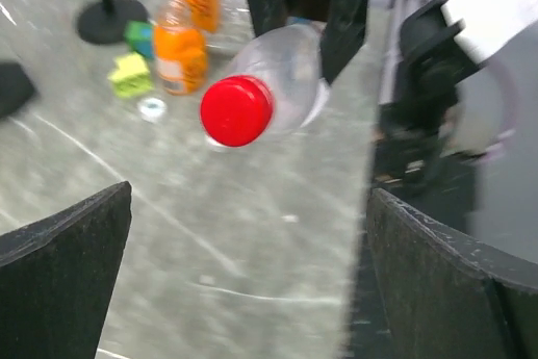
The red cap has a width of 3cm.
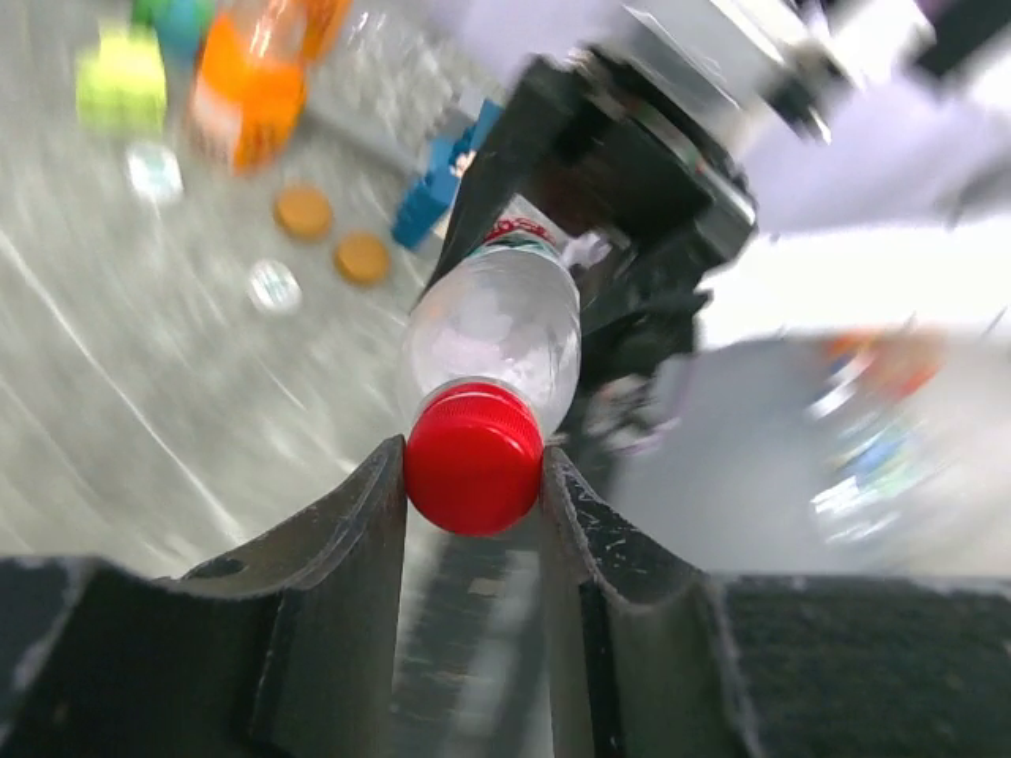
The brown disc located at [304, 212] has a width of 4cm.
